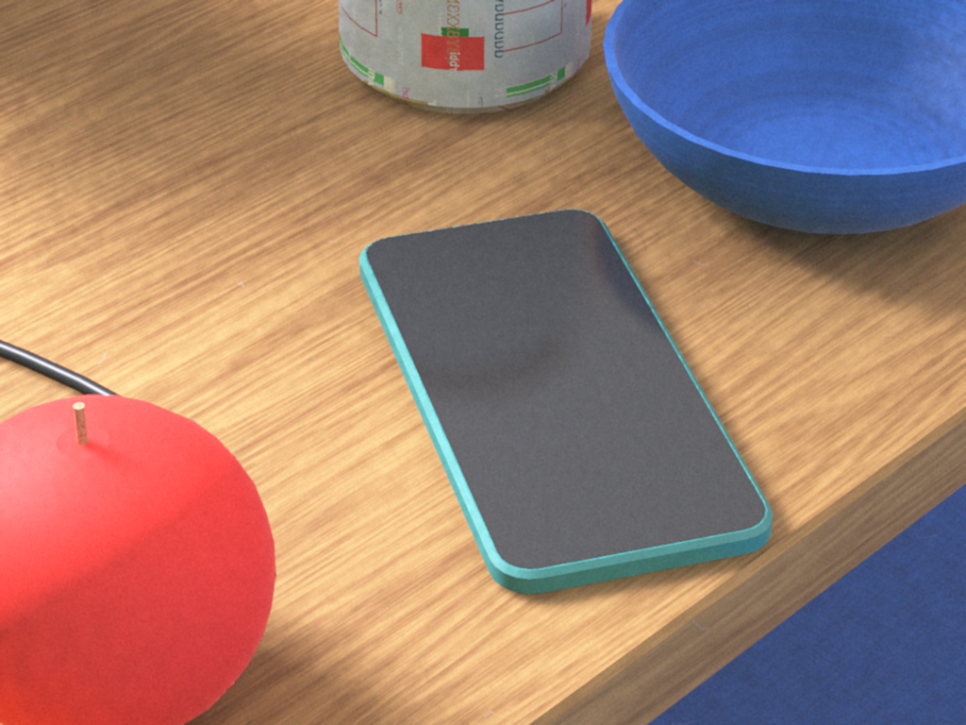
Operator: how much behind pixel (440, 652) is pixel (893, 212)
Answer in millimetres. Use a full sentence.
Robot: Compared with pixel (440, 652), pixel (893, 212) is farther from the lens by 108 mm.
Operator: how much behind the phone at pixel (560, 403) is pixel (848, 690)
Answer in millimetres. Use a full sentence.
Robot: Compared with the phone at pixel (560, 403), pixel (848, 690) is farther from the lens by 801 mm.
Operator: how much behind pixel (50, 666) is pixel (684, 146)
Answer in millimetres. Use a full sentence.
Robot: Compared with pixel (50, 666), pixel (684, 146) is farther from the lens by 180 mm.
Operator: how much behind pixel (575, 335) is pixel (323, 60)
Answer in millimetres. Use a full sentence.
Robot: Compared with pixel (575, 335), pixel (323, 60) is farther from the lens by 136 mm.
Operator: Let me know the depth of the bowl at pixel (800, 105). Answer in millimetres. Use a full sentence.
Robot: From the lens, the bowl at pixel (800, 105) is about 829 mm away.
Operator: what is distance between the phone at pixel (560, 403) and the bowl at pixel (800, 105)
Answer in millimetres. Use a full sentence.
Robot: The phone at pixel (560, 403) and the bowl at pixel (800, 105) sit about 180 mm from each other.
